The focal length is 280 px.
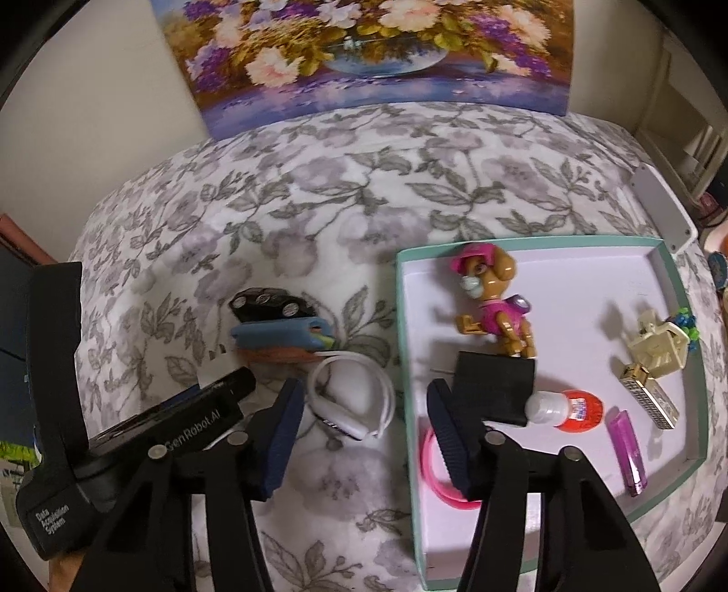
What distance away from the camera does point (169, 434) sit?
0.088m

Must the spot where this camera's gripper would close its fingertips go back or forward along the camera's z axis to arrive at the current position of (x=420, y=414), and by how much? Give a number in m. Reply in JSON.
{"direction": "forward", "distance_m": 0.045}

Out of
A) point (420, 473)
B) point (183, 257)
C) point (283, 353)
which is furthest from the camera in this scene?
point (183, 257)

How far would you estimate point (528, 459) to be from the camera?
62 millimetres

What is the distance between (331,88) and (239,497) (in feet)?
1.467

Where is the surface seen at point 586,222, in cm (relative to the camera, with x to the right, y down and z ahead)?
(22.6, -9.1, 20.4)

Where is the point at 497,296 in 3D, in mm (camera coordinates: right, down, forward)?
(85, -11, 163)

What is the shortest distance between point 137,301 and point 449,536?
0.401m

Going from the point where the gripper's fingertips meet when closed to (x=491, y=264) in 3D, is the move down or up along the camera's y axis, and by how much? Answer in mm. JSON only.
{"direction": "up", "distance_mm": 66}

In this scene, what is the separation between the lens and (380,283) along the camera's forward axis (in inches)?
8.55

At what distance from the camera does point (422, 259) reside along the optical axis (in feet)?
0.646

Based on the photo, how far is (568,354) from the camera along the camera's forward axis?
0.546 ft

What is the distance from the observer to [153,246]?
0.301 meters

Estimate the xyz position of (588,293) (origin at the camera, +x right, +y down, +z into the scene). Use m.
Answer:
(0.191, -0.017, 0.179)

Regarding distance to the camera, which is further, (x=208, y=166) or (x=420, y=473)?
(x=208, y=166)

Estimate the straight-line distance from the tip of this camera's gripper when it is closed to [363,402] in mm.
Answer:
63

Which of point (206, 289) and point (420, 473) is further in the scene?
point (206, 289)

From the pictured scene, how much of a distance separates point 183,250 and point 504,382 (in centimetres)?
33.5

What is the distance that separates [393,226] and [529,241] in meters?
0.115

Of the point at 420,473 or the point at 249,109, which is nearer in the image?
the point at 420,473

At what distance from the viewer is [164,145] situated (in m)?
0.403

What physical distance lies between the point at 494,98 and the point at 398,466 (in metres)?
0.463

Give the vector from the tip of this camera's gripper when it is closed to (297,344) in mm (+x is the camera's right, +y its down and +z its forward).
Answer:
(-42, -17, 43)

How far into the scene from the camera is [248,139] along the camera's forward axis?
34.7 centimetres

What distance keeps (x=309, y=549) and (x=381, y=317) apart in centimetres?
18.9

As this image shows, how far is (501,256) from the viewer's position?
0.514 ft

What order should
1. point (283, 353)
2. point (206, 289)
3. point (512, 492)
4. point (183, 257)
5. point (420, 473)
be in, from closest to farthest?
point (512, 492)
point (420, 473)
point (283, 353)
point (206, 289)
point (183, 257)
